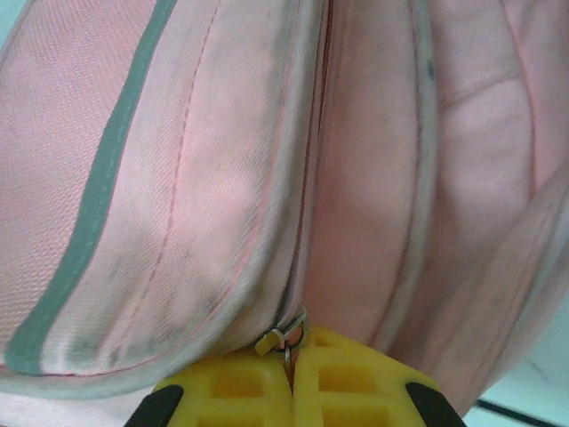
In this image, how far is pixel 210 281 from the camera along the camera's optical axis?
0.076 m

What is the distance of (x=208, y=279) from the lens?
0.076 meters

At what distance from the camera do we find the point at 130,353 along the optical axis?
0.076m

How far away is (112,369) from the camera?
0.076 metres

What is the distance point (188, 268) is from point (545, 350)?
0.487 feet

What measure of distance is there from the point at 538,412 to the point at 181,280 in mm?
152

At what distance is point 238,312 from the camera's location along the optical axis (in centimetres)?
7.1

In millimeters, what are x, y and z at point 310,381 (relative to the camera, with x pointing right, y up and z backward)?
(5, -30, -64)

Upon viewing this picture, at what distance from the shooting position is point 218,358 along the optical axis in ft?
0.238

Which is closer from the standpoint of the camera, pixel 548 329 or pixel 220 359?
pixel 220 359

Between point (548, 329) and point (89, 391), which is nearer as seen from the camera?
point (89, 391)

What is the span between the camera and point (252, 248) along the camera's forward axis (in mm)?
73

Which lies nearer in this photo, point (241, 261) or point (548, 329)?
point (241, 261)

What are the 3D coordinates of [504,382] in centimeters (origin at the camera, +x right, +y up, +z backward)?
(9.1, -6.8, -14.4)

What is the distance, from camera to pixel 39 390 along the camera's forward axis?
0.080 metres

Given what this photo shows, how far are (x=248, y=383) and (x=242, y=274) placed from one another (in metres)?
0.022
